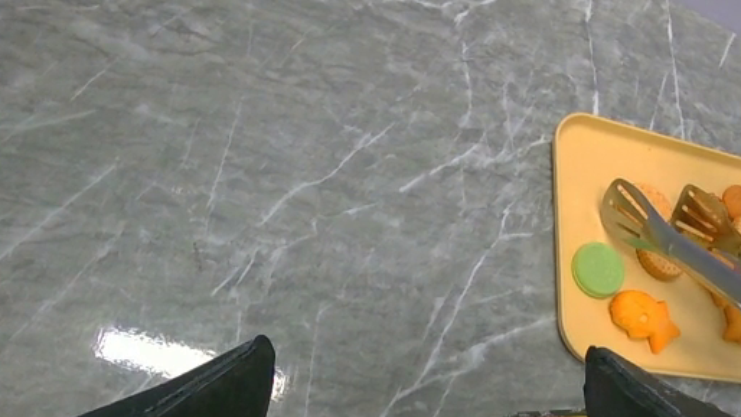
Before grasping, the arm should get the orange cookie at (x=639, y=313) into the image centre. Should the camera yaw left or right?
right

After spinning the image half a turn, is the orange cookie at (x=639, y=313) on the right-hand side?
no

